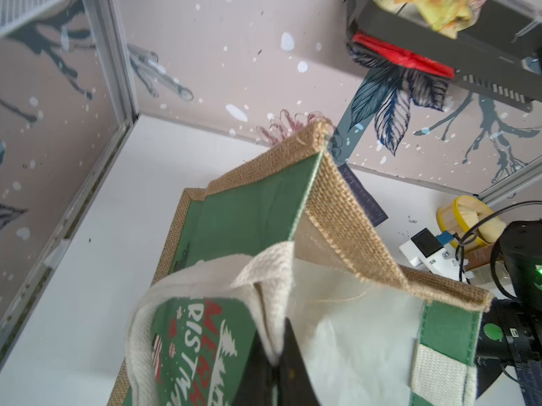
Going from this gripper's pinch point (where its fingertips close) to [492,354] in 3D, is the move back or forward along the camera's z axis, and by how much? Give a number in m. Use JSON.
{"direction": "forward", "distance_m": 0.148}

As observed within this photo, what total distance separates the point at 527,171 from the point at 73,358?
120.9 cm

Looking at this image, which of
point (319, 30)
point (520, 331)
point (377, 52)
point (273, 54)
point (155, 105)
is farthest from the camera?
point (155, 105)

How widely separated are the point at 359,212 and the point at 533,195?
1.024 metres

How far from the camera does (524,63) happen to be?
452 mm

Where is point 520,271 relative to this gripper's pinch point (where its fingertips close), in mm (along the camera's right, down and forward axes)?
(243, 14, 126)

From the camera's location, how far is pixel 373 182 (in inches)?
27.29

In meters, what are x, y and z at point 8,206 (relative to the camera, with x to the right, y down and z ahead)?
(-0.380, 0.005, 0.331)

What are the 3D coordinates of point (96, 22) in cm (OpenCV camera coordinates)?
(-32.7, -31.7, 42.2)

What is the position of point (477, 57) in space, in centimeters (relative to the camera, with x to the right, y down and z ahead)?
(30.8, -20.4, 33.3)

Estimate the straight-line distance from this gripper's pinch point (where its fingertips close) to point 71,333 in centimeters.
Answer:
39.2

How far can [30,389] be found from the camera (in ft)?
0.968

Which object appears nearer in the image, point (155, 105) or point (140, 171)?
point (140, 171)

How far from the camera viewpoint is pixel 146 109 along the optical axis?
0.596m

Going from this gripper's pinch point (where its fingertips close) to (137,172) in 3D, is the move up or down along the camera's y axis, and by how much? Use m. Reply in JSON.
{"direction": "up", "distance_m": 0.110}

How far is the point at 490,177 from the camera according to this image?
785 millimetres

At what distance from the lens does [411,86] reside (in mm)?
552

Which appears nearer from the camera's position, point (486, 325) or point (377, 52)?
point (486, 325)

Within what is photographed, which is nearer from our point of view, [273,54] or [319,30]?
[319,30]

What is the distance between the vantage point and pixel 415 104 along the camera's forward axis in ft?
1.926

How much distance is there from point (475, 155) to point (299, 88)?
0.608 m

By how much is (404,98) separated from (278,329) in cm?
67.4

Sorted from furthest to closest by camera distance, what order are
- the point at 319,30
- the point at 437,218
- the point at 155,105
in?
1. the point at 437,218
2. the point at 155,105
3. the point at 319,30

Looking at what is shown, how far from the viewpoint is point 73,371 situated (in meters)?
0.313

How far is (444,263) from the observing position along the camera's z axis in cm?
30.6

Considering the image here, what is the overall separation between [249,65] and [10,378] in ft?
2.026

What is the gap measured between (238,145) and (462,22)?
48.0cm
